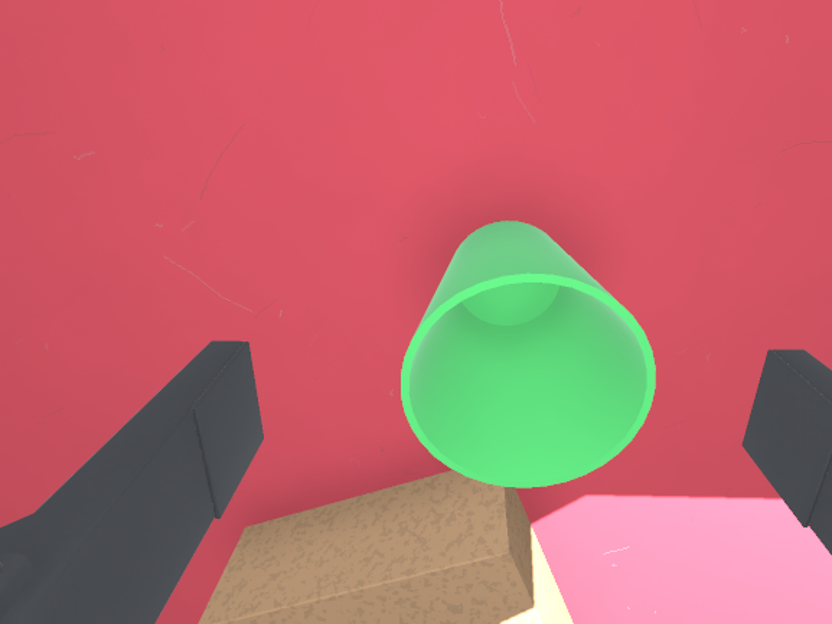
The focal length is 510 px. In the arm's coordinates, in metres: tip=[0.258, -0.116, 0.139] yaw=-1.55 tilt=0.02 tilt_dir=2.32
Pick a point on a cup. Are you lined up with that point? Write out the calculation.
Cup: at (525, 363)
Going straight down, the gripper lands at: (494, 282)
Gap right in the image ~ 0.022 m
Gap up in the image ~ -0.071 m
Image right, in the arm's axes = (cos(yaw), sin(yaw)) = (cos(-1.55), sin(-1.55)) = (0.021, -1.000)
Image up, in the arm's axes = (-sin(yaw), cos(yaw)) = (1.000, 0.021)
Move = gap right * image right + gap up * image up = 0.022 * (0.021, -1.000) + (-0.071) * (1.000, 0.021) = (-0.071, -0.023) m
Goal = tip + move = (0.258, -0.116) + (-0.071, -0.023) = (0.187, -0.139) m
Distance to move = sqrt((-0.071)**2 + (-0.023)**2) = 0.075 m
Lined up (within 0.02 m)? 0.075 >= 0.02, so no
